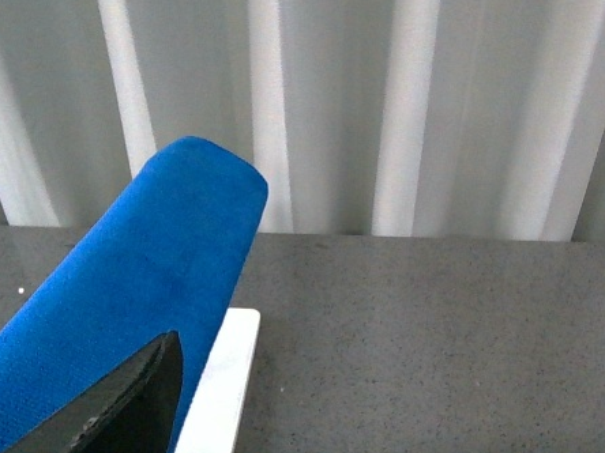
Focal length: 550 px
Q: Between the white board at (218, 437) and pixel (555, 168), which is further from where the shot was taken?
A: pixel (555, 168)
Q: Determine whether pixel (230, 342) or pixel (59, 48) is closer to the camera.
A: pixel (230, 342)
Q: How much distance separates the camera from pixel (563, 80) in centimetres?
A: approx. 54.9 centimetres
